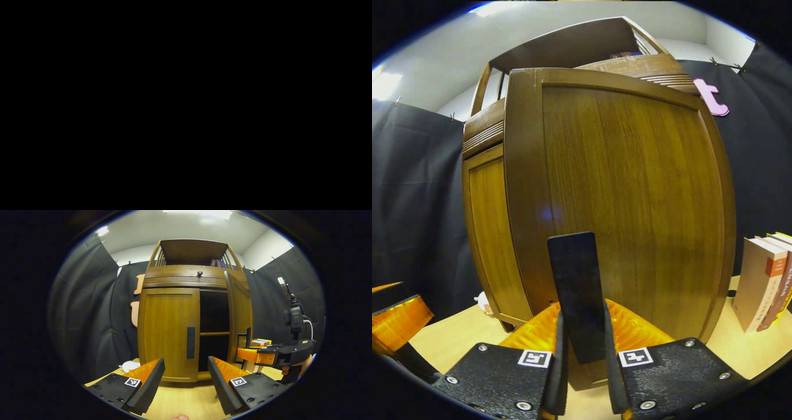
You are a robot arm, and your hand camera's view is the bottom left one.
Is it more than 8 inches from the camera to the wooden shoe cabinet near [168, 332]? Yes
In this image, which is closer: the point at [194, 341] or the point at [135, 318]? Depth-wise, of the point at [194, 341] and the point at [135, 318], the nearer is the point at [194, 341].
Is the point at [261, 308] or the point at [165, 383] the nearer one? Weighing the point at [261, 308] against the point at [165, 383] for camera distance, the nearer is the point at [165, 383].
